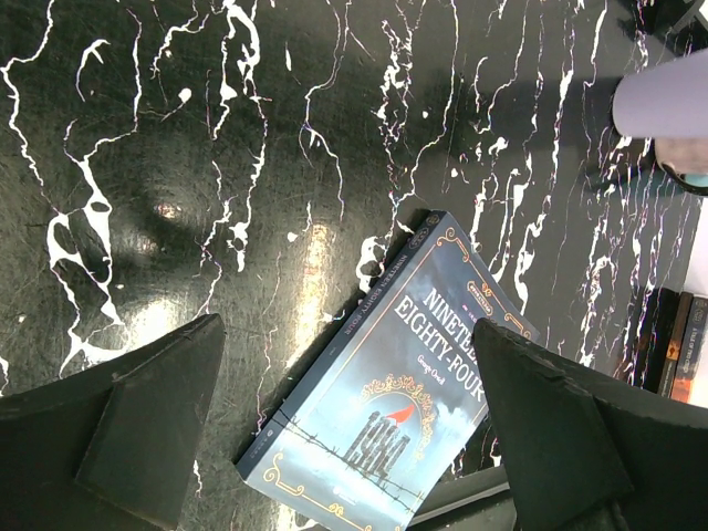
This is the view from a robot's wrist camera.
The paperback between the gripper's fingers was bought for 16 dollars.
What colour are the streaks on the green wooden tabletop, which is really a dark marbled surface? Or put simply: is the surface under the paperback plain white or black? Black
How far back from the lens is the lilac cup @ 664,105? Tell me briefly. Roughly 38.4 centimetres.
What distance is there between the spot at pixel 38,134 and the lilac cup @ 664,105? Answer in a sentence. That's roughly 46.8 centimetres.
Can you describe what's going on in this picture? A dark gripper reaches over a shiny black surface with white marble-like veins, where a blue-grey paperback lies at an angle between its fingers. A lilac object sits near the upper right, and more books or boxes are partly visible at the right edge. Bright reflections of light show on the glossy surface.
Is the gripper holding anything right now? No, nothing appears gripped
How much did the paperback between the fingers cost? The paperback cost 16 dollars.
